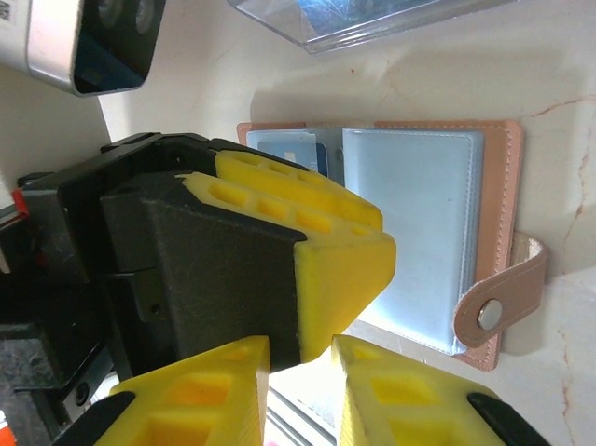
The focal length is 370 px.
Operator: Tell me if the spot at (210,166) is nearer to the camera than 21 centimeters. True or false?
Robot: true
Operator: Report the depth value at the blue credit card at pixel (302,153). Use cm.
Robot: approx. 19.0 centimeters
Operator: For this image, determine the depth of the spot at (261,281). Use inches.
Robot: approx. 3.4 inches
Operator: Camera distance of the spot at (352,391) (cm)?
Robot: approx. 6.4 centimeters
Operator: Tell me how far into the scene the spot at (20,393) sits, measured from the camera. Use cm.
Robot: approx. 8.4 centimeters
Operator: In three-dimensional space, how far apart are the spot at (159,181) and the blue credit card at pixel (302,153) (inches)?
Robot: approx. 4.1 inches
